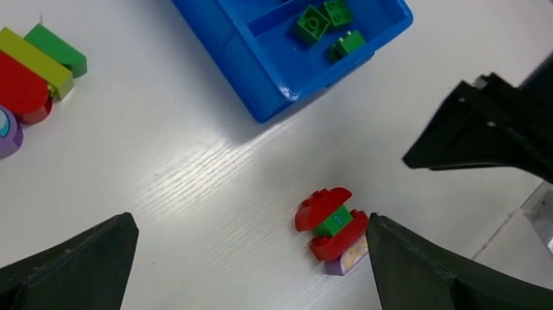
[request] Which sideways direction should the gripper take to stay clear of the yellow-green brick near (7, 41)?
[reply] right
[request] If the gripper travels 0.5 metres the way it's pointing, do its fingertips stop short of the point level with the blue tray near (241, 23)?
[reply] No
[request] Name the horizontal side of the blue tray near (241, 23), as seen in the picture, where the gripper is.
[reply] right
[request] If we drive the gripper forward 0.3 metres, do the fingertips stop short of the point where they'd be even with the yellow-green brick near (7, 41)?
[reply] No
